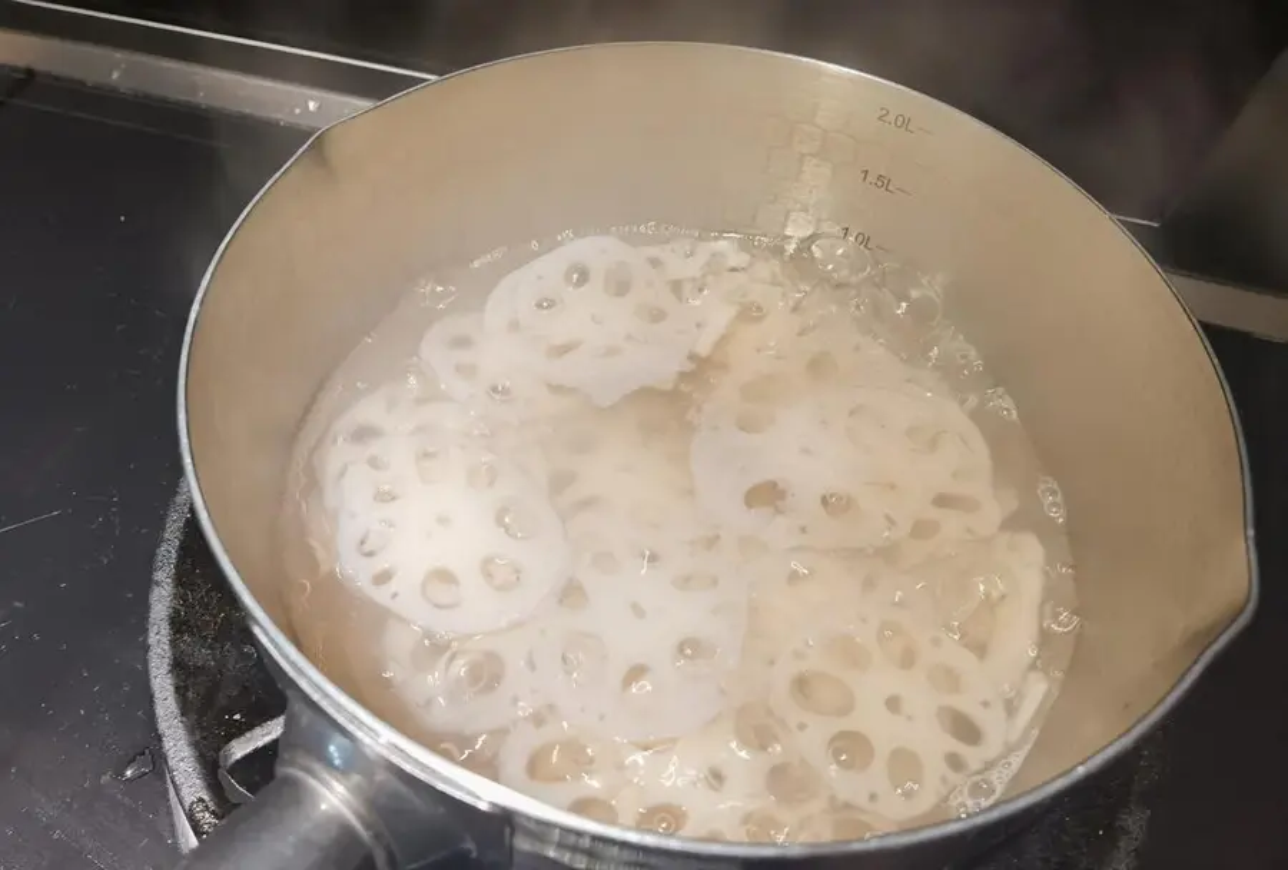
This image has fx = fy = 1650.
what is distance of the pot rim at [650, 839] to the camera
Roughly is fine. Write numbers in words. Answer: Two hundred sixty-one millimetres.
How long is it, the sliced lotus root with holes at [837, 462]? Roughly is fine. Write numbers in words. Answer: Seventy millimetres.
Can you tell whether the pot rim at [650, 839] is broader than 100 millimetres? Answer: Yes.
